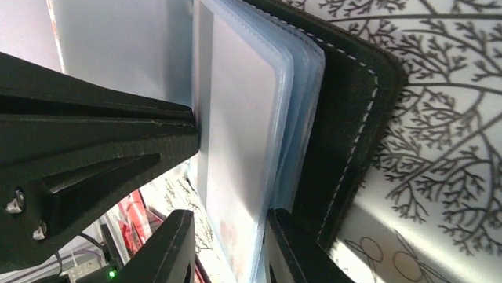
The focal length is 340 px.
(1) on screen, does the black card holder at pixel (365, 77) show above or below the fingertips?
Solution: Above
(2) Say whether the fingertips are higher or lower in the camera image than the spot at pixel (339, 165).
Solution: Lower
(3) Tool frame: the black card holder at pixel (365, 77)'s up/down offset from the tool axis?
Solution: Up: 4.7 cm
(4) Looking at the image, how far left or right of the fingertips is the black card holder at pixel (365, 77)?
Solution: Right: 2.6 cm
